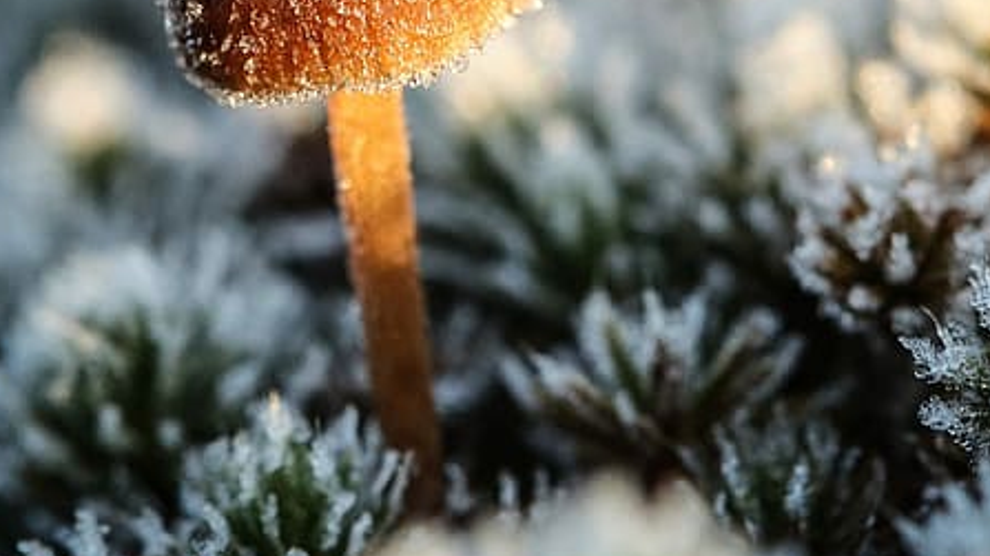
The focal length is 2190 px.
What's the camera's distance to the mushroom stem seen at (388, 275)? [millimetres] Just the number.
Answer:
98
I need the width of the mushroom stem seen at (388, 275). [millimetres] Just the number.
Answer:
3
How far away from the viewer does the mushroom seen at (355, 29) sit? [millimetres] Just the number.
Answer:
89
Estimate the camera's range to the frosted plant seen at (227, 530). [millimetres] Just the number.
Answer:
93
